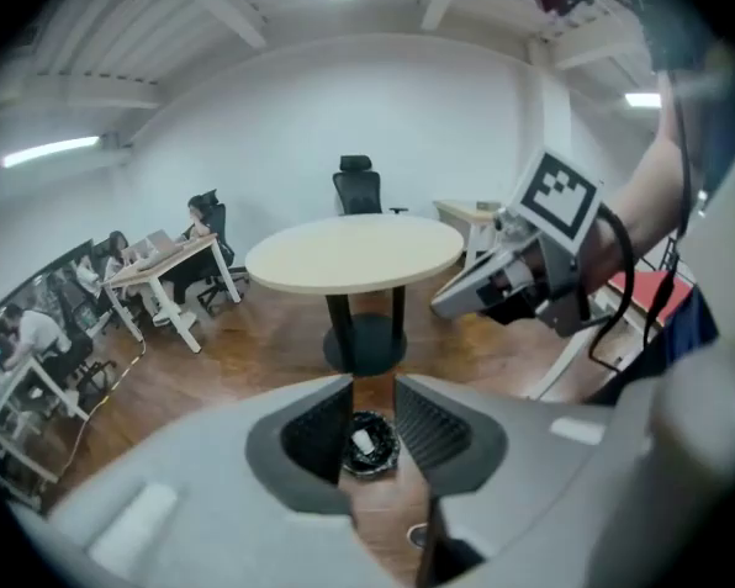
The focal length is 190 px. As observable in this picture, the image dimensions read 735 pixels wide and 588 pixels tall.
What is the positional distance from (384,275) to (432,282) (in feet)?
4.878

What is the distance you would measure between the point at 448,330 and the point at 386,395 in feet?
2.126

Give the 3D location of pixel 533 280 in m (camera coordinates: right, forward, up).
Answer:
(0.134, 0.123, 0.010)

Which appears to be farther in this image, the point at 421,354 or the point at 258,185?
the point at 258,185

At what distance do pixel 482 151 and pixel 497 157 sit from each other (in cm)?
20.6

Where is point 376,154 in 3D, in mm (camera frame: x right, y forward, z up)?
(94, 1491, 1303)

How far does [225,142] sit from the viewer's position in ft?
4.042

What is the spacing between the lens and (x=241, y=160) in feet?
4.493

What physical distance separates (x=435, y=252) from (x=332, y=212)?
149.9 centimetres

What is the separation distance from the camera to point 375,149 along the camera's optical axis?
1465 mm

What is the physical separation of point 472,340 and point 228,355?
162.0cm

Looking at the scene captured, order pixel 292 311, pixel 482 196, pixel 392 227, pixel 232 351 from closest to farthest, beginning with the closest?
pixel 392 227 → pixel 232 351 → pixel 292 311 → pixel 482 196

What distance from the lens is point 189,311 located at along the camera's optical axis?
49.93 inches

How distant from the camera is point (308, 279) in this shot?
1.479 feet

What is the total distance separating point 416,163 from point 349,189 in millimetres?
716

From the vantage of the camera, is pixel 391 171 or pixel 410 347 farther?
pixel 391 171

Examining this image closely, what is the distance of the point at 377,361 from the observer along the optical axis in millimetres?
1024

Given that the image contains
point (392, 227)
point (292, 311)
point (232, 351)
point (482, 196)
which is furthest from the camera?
point (482, 196)

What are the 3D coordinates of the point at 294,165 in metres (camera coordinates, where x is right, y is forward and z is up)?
(-0.693, 1.478, 1.218)

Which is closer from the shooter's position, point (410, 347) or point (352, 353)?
point (352, 353)

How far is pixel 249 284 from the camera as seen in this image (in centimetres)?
183.5

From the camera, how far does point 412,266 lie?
47.9 centimetres

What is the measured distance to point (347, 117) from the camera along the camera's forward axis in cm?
128.0
